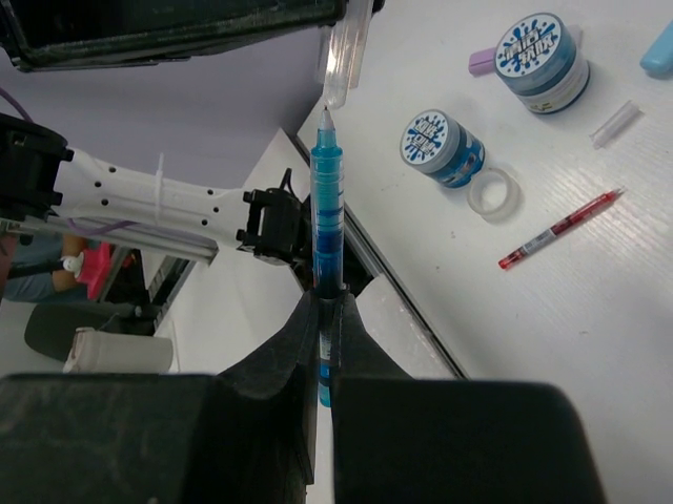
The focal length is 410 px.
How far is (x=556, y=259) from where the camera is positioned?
37.3 centimetres

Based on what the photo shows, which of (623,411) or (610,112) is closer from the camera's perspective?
(623,411)

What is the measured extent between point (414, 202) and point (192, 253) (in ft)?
1.68

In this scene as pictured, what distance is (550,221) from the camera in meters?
0.39

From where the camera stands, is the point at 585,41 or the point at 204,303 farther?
the point at 204,303

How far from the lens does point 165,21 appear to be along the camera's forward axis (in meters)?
0.10

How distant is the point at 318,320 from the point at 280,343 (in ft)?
0.06

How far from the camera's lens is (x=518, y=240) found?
40.3cm

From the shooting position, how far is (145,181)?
17.30 inches

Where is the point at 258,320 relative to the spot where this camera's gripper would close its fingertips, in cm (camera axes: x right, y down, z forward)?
(-14.1, 10.2, 54.5)

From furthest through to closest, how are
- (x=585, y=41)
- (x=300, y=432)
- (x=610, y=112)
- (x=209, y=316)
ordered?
1. (x=209, y=316)
2. (x=585, y=41)
3. (x=610, y=112)
4. (x=300, y=432)

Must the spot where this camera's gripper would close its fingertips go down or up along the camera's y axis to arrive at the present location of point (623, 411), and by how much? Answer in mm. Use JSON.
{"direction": "down", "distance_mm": 106}

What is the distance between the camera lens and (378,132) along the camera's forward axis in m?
0.59

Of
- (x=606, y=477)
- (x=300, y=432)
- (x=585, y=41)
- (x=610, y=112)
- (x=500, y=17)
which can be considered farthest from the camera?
(x=500, y=17)

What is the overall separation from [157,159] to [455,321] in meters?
0.57

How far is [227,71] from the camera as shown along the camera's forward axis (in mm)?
667

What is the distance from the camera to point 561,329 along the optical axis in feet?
1.17

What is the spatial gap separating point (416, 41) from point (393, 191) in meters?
0.22

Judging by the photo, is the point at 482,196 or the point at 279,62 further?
the point at 279,62

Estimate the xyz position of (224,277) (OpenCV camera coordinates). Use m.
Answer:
(-0.238, 0.056, 0.812)

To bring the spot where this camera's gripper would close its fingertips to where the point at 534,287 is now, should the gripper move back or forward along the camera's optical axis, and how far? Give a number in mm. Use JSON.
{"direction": "forward", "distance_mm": 233}

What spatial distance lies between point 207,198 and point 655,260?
42.9cm

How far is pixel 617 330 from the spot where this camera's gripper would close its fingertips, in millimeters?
290

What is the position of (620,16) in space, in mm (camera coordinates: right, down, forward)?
(256, -217, 380)

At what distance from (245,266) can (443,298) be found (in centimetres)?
43.0

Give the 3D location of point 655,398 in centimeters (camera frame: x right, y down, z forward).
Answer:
(22.9, 11.0, 30.1)

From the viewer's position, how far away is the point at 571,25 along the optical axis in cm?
41.0
